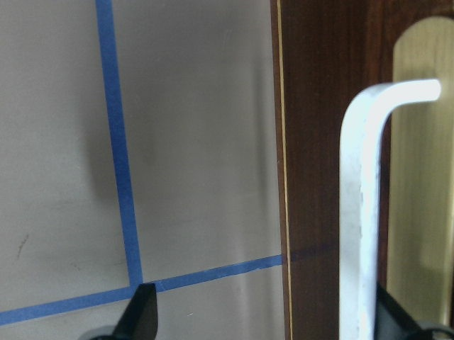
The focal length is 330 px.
| the whitish handle distance (gripper tips) (centimetres) | 9.6 |
